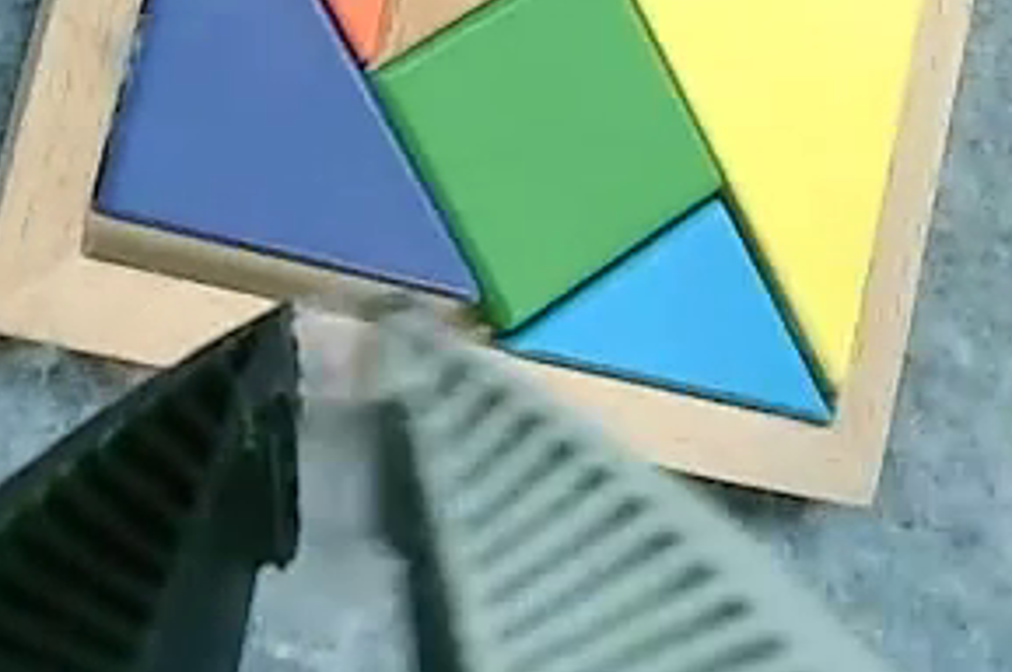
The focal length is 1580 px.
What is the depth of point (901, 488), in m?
0.220
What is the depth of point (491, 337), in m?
0.188
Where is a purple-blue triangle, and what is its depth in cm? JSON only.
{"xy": [257, 145], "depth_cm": 17.8}
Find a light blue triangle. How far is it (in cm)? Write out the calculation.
Position in the image: (677, 316)
Edges: (663, 387), (705, 203)
Apparent size = √((705 - 663)² + (387 - 203)²) = 189 px
Physical size ≈ 2.4 cm
Distance from the camera = focal length · physical size / apparent size = 1580 · 2.4 / 189 = 20.1 cm
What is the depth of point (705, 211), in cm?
19.8
